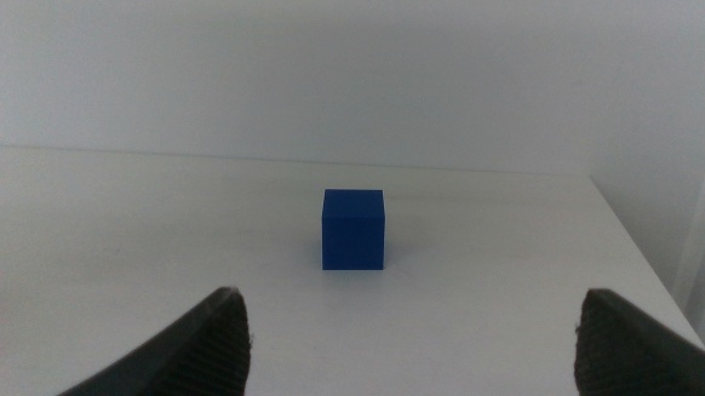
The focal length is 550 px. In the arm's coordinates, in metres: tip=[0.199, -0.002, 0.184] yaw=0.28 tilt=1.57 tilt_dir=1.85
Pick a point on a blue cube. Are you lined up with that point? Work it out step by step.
Blue cube: at (354, 207)
Where the gripper would land, going straight down: below the image
Error right in the image ≈ -0.032 m
Error up in the image ≈ 0.310 m
Image right, in the arm's axes = (cos(yaw), sin(yaw)) = (cos(0.28), sin(0.28)) = (0.961, 0.276)
Image up, in the arm's axes = (-sin(yaw), cos(yaw)) = (-0.276, 0.961)
Move = error right · image right + error up · image up = -0.032 · (0.961, 0.276) + 0.310 · (-0.276, 0.961) = (-0.116, 0.289) m
Goal = tip + move = (0.199, -0.002) + (-0.116, 0.289) = (0.083, 0.287) m
Length of the move = √((-0.116)² + 0.289²) = 0.311 m
Lined up (within 0.02 m)? 0.311 ≥ 0.02, so no
